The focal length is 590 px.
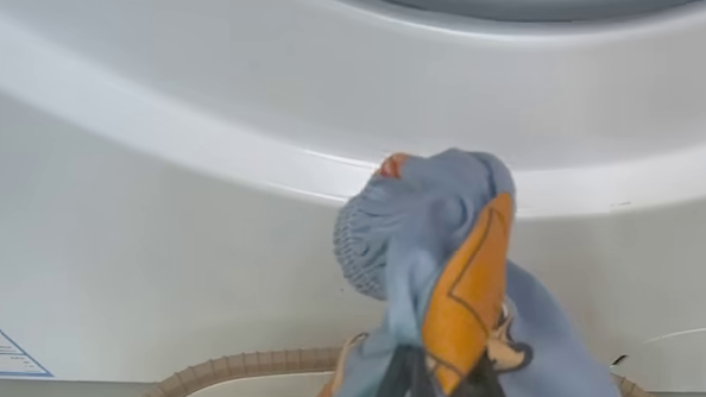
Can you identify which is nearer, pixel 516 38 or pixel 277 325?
pixel 516 38

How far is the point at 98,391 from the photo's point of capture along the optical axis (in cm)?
41.1

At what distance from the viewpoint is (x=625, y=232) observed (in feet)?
0.770

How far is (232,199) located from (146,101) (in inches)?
1.76

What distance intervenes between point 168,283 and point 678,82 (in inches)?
9.24

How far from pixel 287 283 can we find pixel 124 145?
0.331ft

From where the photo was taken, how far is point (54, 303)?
0.303 meters

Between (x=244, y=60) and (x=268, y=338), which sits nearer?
(x=244, y=60)

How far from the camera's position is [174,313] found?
0.309 metres

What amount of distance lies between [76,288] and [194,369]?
0.219 feet

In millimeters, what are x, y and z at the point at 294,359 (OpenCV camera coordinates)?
(-29, 80, 287)

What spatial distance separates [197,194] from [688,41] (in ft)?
0.598

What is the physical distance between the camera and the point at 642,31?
180mm

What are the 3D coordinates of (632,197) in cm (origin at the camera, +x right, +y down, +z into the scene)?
(11.3, -0.1, 22.1)

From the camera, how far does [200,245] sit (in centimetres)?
25.7

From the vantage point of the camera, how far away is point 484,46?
190mm

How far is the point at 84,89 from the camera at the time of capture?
0.673ft

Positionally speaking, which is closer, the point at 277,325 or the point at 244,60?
the point at 244,60

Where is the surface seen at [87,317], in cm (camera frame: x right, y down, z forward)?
(-13.4, 6.2, 31.6)

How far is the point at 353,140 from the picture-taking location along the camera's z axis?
0.224m

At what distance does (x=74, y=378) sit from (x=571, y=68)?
351 millimetres
